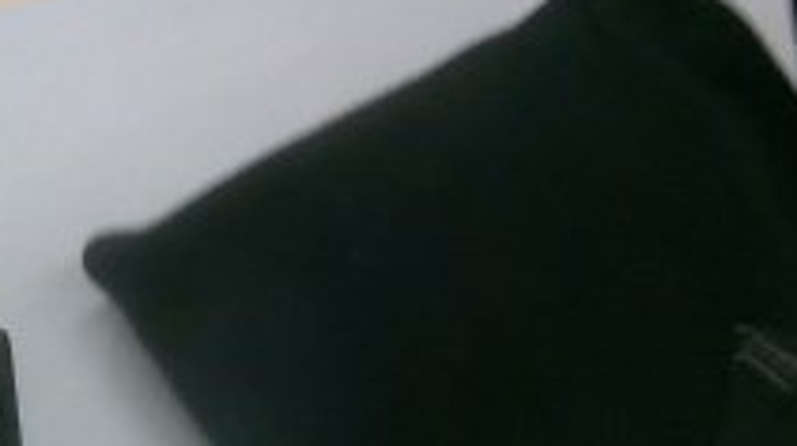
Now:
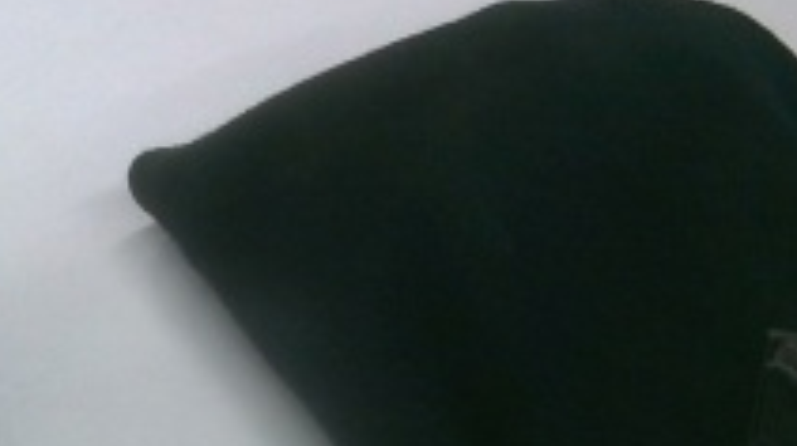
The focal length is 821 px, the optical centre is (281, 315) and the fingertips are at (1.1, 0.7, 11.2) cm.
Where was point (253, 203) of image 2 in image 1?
[203, 284]
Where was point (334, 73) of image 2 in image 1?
[295, 138]
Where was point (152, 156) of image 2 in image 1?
[104, 236]
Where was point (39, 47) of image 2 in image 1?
[3, 108]
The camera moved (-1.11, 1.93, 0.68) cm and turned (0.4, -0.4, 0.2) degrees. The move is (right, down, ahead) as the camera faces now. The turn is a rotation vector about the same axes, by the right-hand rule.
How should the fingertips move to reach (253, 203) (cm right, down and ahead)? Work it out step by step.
Match in image 1: (203, 284)
Lens distortion: small
Corrected for the turn = (203, 284) rotated by (-0.4, 0.4, -0.2) degrees = (209, 290)
Parallax in y = 290 − 203 = 87 px
Pixels from centre = 290 − 315 = -25 px
Depth = (focal length × move down − pixels from centre × move ahead) ÷ parallax = (821 × 1.93 − (-25) × 0.68) ÷ 87 = (1584.53 − (-17)) ÷ 87 = 1601.53 ÷ 87 = 18.4 cm
Right of the camera = (x − centre x) × depth ÷ focal length = (253 − 281) × 18.4 ÷ 821 = -0.6 cm
Down from the camera = (y − centre y) × depth ÷ focal length = (203 − 315) × 18.4 ÷ 821 = -2.5 cm
From the fingertips = (right, down, depth) − fingertips = (-0.6, -2.5, 18.4) − (1.1, 0.7, 11.2) = (-1.7, -3.2, 7.2) cm
Is that point where the fingertips would close? no
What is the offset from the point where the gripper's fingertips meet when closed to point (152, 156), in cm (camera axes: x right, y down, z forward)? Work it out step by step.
Match in image 1: (104, 236)
Lens distortion: small
Corrected for the turn = (104, 236) rotated by (-0.4, 0.4, -0.2) degrees = (110, 243)
Parallax in y = 243 − 156 = 87 px
Pixels from centre = 243 − 315 = -72 px
Depth = (focal length × move down − pixels from centre × move ahead) ÷ parallax = (821 × 1.93 − (-72) × 0.68) ÷ 87 = (1584.53 − (-48.96)) ÷ 87 = 1633.49 ÷ 87 = 18.8 cm
Right of the camera = (x − centre x) × depth ÷ focal length = (152 − 281) × 18.8 ÷ 821 = -3.0 cm
Down from the camera = (y − centre y) × depth ÷ focal length = (156 − 315) × 18.8 ÷ 821 = -3.6 cm
From the fingertips = (right, down, depth) − fingertips = (-3.0, -3.6, 18.8) − (1.1, 0.7, 11.2) = (-4.1, -4.3, 7.6) cm
Is that point where the fingertips would close? no
